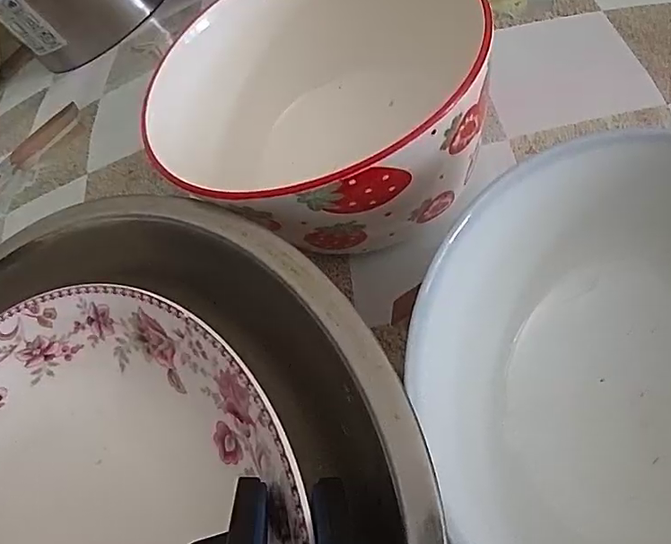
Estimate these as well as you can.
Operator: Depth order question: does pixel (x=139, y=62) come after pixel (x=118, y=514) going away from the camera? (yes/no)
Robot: yes
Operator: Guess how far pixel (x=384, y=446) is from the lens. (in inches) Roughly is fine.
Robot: 4 inches
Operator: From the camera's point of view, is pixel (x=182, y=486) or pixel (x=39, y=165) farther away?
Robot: pixel (x=39, y=165)
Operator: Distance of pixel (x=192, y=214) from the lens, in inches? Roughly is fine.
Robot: 6 inches
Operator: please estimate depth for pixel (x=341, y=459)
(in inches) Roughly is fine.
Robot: 4 inches
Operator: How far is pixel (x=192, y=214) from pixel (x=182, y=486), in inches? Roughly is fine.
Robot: 3 inches
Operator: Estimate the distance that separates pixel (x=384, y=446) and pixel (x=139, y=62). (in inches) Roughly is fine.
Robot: 11 inches
